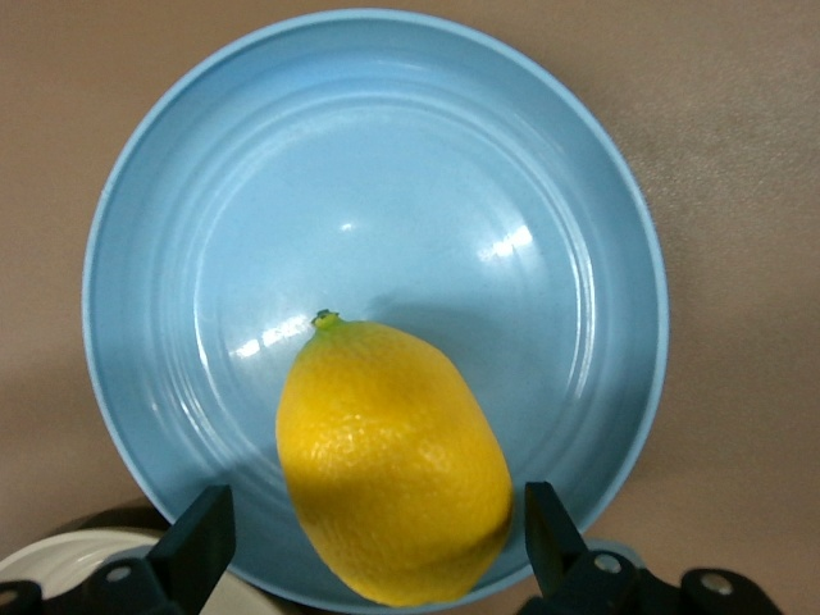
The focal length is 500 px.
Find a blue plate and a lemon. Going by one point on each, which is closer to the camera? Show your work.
Blue plate: at (372, 165), depth ≈ 17.5 cm
Lemon: at (393, 467), depth ≈ 12.2 cm
Comparison: 12.2 < 17.5
Closer: lemon
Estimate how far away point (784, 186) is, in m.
0.157
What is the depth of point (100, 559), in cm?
20.4
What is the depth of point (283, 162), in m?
0.180
